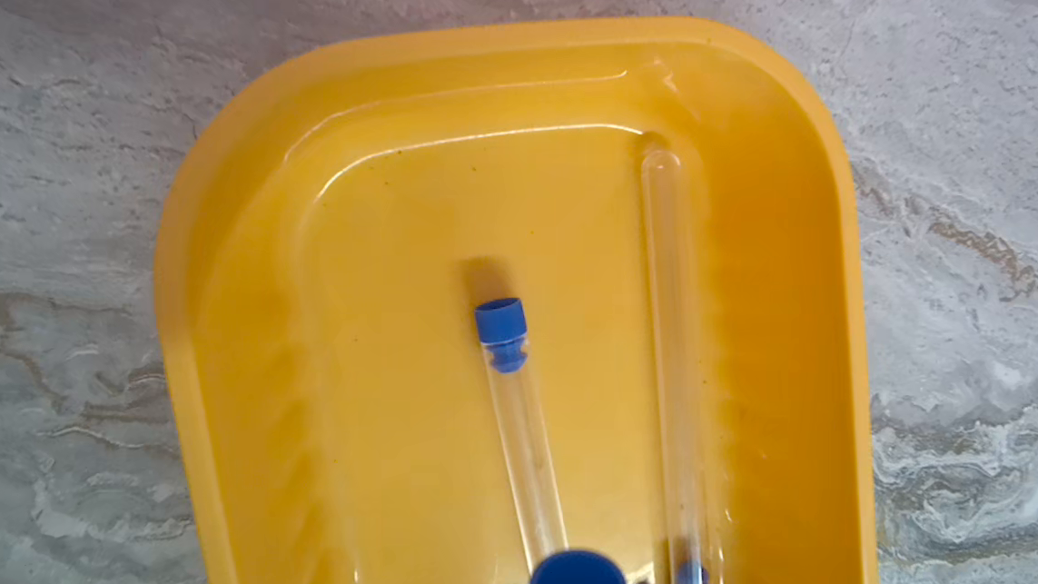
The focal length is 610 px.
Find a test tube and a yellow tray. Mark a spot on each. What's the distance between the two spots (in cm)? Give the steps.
Test tube: at (660, 170), depth ~ 20.6 cm
Yellow tray: at (412, 177), depth ~ 19.0 cm
Gap in the image plane ~ 7.9 cm
Depth gap = 20.6 - 19.0 = 1.6 cm
Total distance = sqrt(gap in the image plane**2 + depth gap**2) = sqrt(7.9**2 + 1.6**2) = 8.1 cm
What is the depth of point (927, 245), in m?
0.25
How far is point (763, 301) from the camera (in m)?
0.19
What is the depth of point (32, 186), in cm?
16.8
